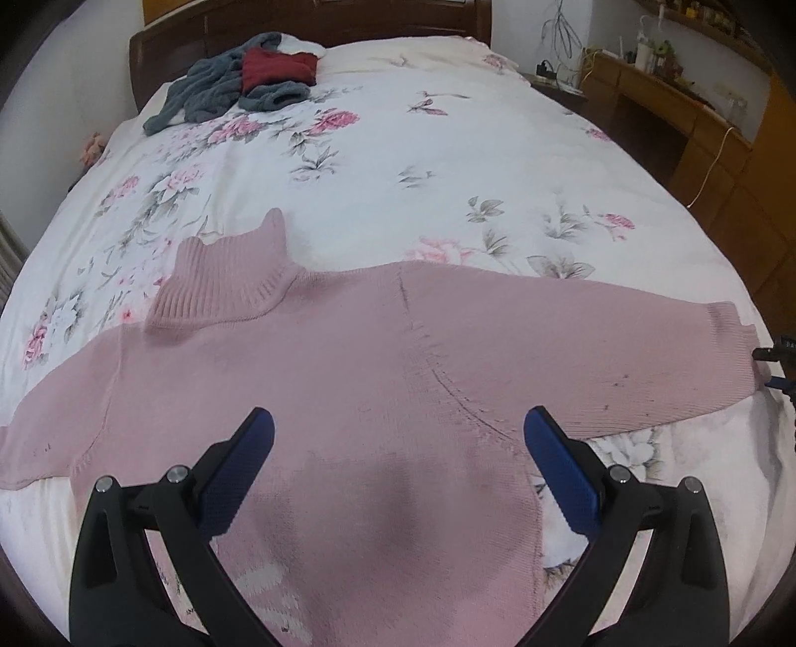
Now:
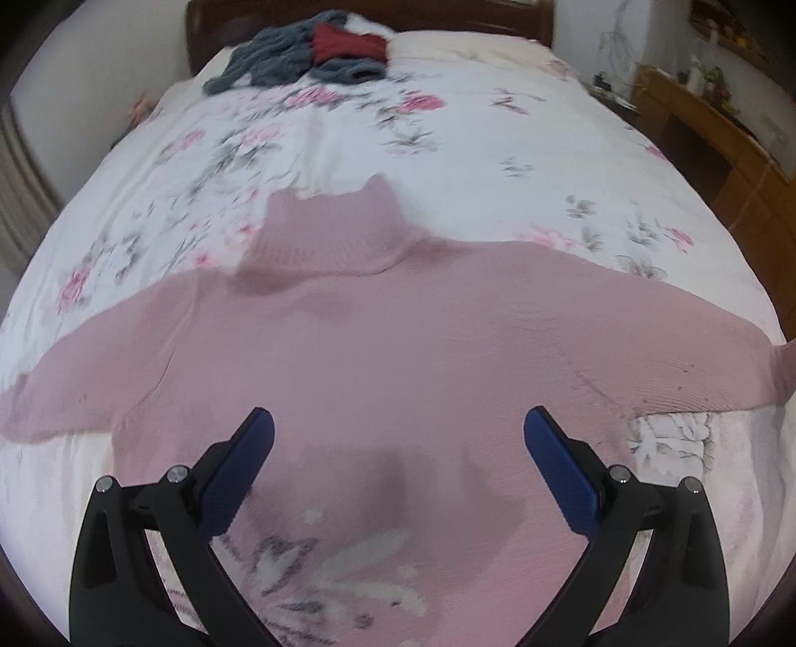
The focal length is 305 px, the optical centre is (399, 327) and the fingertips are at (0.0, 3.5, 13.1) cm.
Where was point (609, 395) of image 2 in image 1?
[500, 429]
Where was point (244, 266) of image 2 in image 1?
[150, 322]
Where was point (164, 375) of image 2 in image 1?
[104, 424]
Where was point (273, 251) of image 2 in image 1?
[172, 305]
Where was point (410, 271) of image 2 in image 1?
[290, 311]
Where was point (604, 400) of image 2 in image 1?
[494, 435]
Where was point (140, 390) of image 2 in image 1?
[88, 439]
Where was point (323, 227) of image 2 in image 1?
[219, 273]
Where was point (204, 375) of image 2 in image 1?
[129, 424]
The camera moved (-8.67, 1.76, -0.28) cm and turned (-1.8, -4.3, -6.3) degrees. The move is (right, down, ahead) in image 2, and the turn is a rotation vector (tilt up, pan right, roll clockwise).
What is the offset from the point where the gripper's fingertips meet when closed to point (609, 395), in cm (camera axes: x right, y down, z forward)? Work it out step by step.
Match in image 1: (500, 429)
Lens distortion: too large to triangulate
Depth by eye ≈ 19.2 cm
Right of the camera ≈ 16.4 cm
Down from the camera ≈ 5.3 cm
From the fingertips = (right, down, depth) - fingertips = (16.4, 5.3, 19.2) - (0.0, 3.5, 13.1) = (16.4, 1.8, 6.1) cm
Would closing now pinch that exact spot? no
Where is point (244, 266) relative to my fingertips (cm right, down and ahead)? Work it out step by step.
Match in image 1: (150, 322)
Lens distortion: too large to triangulate
Depth by eye ≈ 24.8 cm
Right of the camera ≈ -14.1 cm
Down from the camera ≈ -5.6 cm
From the fingertips = (right, down, depth) - fingertips = (-14.1, -5.6, 24.8) - (0.0, 3.5, 13.1) = (-14.1, -9.1, 11.7) cm
Would closing now pinch that exact spot? no
